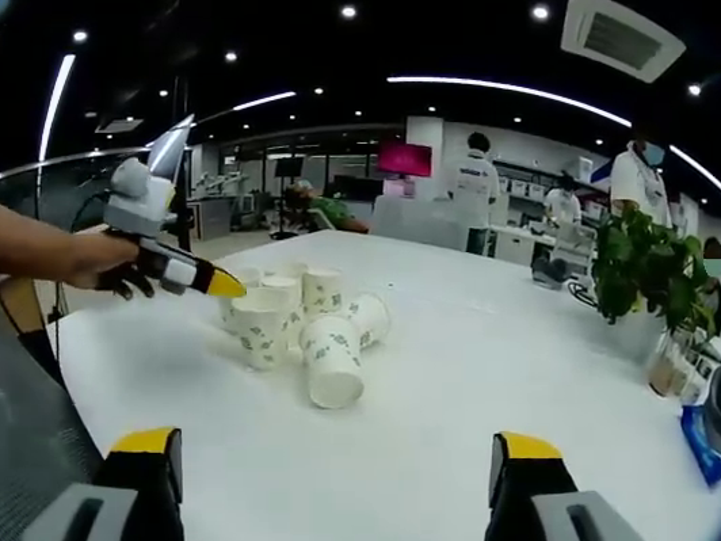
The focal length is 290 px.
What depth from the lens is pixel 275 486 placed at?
168mm

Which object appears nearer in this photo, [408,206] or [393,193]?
[408,206]

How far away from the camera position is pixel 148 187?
224 millimetres

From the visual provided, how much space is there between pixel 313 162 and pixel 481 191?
397.6 cm

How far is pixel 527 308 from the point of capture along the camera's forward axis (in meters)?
0.591

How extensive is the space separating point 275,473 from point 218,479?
0.158 feet

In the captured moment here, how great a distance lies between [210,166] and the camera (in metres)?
5.091

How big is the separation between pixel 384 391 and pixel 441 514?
16.1 centimetres

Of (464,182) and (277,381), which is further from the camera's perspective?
(464,182)

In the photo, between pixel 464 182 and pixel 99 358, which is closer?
pixel 99 358

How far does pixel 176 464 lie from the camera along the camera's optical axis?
66mm

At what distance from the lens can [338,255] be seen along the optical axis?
0.900 meters

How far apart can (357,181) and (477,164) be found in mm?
3156

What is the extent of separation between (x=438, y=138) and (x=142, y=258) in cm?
527.2

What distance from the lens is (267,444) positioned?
0.684ft

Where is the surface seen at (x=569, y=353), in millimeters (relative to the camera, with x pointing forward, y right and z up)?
(399, 383, -136)

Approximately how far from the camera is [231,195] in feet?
16.046

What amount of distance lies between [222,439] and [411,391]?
0.687ft

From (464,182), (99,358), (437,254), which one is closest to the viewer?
(99,358)

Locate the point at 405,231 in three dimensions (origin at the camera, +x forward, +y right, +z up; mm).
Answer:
(1248, 201, 174)

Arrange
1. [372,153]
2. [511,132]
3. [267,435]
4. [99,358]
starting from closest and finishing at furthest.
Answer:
[267,435] → [99,358] → [511,132] → [372,153]

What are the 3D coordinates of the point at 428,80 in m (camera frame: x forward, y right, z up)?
(2.981, 0.915, 2.422)

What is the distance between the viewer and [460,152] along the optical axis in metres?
4.638
